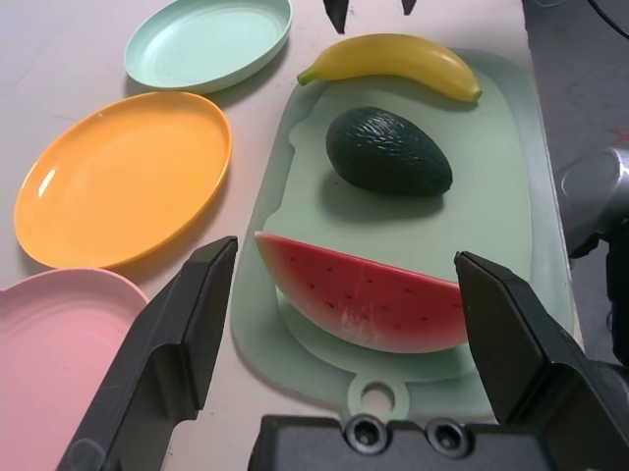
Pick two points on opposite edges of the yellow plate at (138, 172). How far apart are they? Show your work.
Actual size ≈ 20.6 cm
Edge pixels: (19, 239), (228, 123)
Size in pixels = √((228 - 19)² + (239 - 123)²) = 239 px
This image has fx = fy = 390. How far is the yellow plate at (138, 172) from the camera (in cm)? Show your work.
Depth = focal length × actual size / size in pixels = 390 × 20.6 / 239 = 33.6 cm
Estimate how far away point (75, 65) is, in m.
0.504
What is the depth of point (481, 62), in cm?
35.1
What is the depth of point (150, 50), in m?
0.465
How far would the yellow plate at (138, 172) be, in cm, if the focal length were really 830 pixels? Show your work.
Depth = focal length × actual size / size in pixels = 830 × 20.6 / 239 = 71.5 cm
